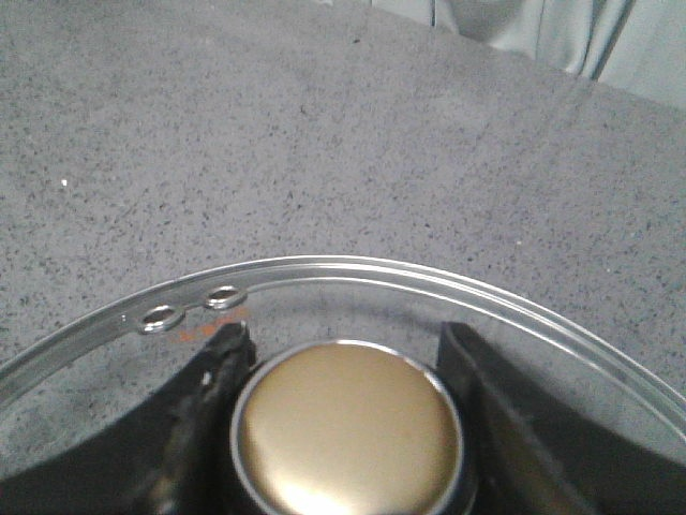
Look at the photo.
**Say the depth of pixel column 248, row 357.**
About 107 millimetres.

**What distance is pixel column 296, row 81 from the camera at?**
About 435 millimetres.

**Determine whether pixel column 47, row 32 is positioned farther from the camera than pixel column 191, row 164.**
Yes.

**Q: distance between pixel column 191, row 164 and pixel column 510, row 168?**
About 219 millimetres.

